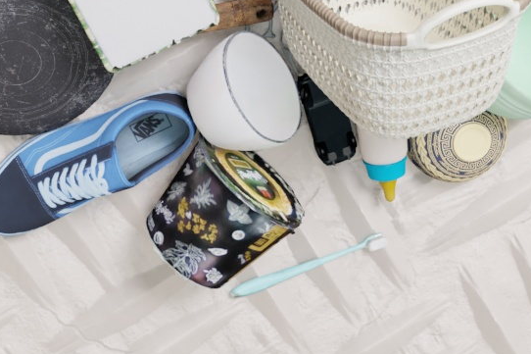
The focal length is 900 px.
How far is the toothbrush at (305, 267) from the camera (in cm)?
97.6
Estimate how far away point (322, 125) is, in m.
0.912
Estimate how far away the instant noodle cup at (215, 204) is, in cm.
89.4
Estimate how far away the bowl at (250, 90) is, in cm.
86.5
